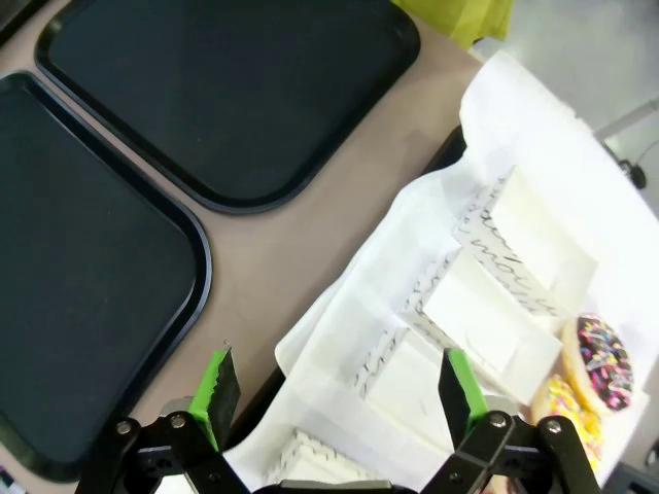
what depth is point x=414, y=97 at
Approximately 0.295 m.
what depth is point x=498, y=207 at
Approximately 0.232 m.
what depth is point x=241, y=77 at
Approximately 0.277 m.
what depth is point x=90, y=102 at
Approximately 0.258 m.
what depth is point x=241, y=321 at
Approximately 0.253 m.
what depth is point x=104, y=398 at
Approximately 0.228 m.
